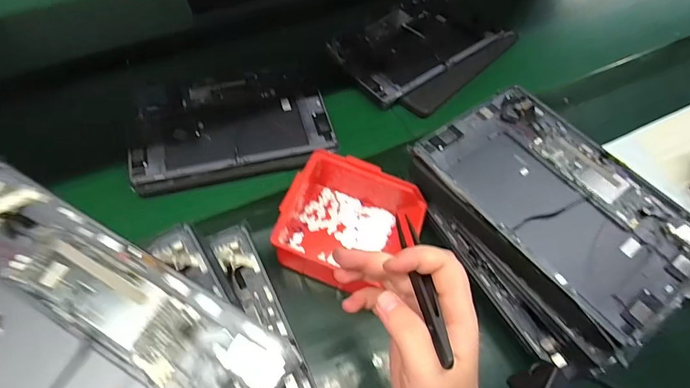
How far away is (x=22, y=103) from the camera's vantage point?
0.604m

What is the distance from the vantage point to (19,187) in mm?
278

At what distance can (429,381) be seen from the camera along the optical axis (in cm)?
23.0

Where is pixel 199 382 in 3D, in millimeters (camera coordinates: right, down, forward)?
(-86, 111, 236)

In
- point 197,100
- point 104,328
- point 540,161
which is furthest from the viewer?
point 197,100

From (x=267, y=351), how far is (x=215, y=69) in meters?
0.444

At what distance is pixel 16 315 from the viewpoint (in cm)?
24.3

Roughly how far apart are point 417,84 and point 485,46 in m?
0.128

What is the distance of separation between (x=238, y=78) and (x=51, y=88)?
0.321m

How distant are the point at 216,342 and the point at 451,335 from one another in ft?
0.457

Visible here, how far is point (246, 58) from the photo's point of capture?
0.592 meters

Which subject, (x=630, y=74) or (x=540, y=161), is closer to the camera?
(x=540, y=161)

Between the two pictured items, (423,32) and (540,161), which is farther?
(423,32)

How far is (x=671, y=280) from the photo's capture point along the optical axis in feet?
1.244

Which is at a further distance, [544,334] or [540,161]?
[540,161]

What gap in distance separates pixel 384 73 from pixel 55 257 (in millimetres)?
464

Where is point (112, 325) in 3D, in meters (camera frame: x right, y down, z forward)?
(-0.143, 0.081, 0.244)

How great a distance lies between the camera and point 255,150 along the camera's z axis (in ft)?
1.669

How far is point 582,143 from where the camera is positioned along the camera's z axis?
0.457 meters

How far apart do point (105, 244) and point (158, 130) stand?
0.285m

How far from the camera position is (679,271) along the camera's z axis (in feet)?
1.263

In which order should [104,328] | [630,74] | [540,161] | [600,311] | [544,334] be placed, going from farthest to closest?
1. [630,74]
2. [540,161]
3. [544,334]
4. [600,311]
5. [104,328]

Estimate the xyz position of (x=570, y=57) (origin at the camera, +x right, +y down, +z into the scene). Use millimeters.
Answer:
(358, -218, 696)
